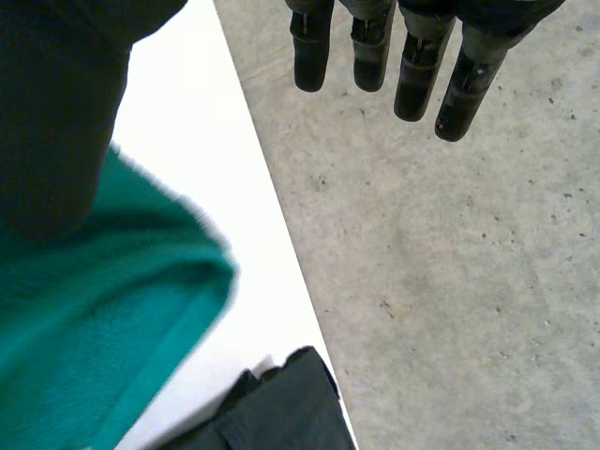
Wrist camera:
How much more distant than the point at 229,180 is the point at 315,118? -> 0.120m.
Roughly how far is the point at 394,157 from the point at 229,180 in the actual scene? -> 0.238m.
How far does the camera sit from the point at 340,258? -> 0.556m.
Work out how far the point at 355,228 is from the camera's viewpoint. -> 0.548m.
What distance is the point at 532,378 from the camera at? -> 0.472m.
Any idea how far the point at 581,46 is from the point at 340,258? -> 0.406m.
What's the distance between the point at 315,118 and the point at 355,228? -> 0.178m.
